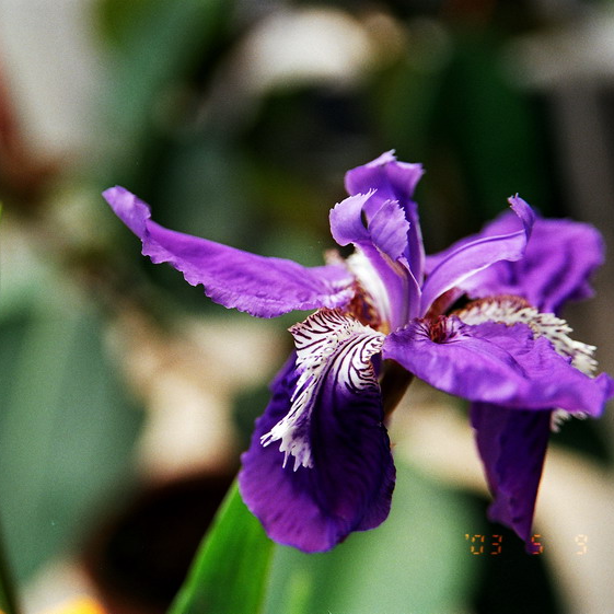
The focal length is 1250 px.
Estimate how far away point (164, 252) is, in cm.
21.9
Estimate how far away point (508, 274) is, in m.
0.260
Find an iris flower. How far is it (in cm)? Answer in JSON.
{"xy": [393, 344], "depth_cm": 21.7}
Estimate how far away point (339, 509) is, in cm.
21.5
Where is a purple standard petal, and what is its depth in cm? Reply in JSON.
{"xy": [235, 267], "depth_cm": 22.6}
